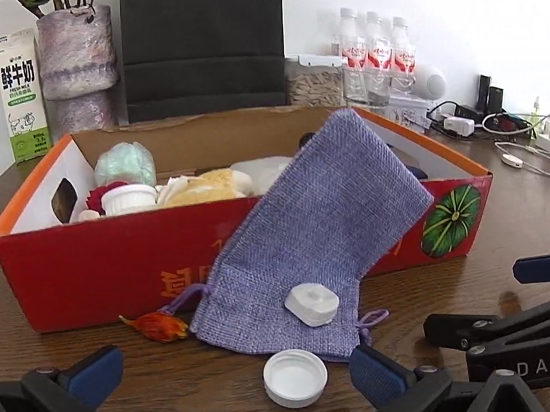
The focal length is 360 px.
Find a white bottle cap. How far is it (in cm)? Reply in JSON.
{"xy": [294, 378], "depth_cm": 16.0}
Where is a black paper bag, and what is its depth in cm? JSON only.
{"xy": [201, 30], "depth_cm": 46.6}
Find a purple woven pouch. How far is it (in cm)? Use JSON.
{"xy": [316, 236], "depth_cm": 18.8}
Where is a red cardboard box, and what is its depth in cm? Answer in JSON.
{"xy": [96, 270], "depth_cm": 17.7}
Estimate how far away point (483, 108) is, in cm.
67.9
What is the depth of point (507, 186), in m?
0.371
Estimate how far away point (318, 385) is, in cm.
15.4
